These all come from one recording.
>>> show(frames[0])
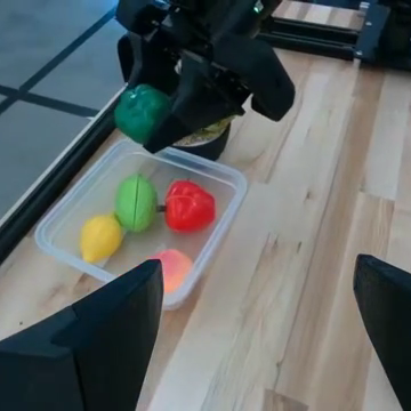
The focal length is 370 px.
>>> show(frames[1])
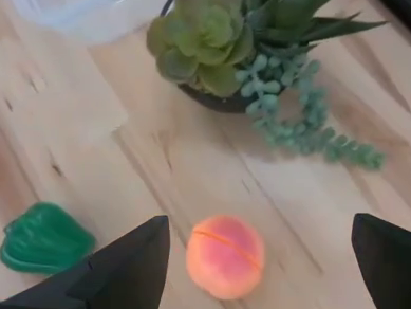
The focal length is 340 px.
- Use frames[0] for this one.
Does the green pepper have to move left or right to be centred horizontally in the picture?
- Right.
